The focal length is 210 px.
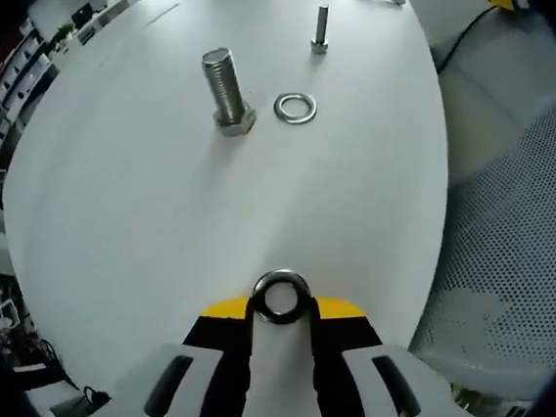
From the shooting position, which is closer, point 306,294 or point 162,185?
point 306,294

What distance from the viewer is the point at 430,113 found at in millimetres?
161

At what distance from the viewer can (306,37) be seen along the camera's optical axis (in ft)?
0.631

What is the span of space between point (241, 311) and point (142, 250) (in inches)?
4.24

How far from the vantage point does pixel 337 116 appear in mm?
161

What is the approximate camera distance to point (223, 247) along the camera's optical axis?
0.140 metres

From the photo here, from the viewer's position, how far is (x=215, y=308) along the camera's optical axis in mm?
91

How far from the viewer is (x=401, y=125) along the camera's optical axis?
15.8cm

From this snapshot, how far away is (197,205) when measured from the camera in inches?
5.81

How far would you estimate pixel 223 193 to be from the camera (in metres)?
0.149

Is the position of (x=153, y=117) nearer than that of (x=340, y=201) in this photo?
No

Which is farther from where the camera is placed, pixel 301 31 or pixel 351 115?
pixel 301 31

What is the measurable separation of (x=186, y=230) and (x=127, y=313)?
0.328 ft

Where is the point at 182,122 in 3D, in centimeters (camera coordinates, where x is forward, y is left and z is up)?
(16.6, 8.8, 7.9)

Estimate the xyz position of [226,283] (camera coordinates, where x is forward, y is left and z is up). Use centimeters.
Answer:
(13.5, 3.6, -5.2)

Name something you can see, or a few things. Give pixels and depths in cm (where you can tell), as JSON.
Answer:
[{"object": "thin bolt", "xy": [320, 28]}, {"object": "white table", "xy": [148, 203], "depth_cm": 15.0}, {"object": "grey mesh chair", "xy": [524, 203]}, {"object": "dark steel washer", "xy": [281, 296], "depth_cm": 13.2}, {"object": "large threaded stud", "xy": [225, 91], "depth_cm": 11.5}]

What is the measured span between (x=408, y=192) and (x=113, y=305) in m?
0.278

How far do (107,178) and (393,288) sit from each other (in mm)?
278
